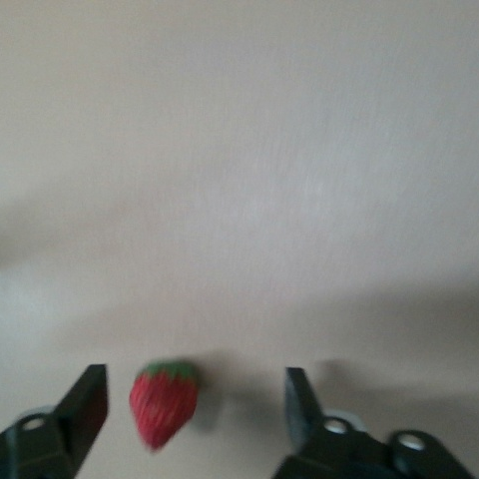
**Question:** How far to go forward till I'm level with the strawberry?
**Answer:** About 1.8 cm.

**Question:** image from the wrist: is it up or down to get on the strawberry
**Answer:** Down in the wrist-cam view.

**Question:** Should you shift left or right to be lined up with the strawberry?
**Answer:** Confirmed: left.

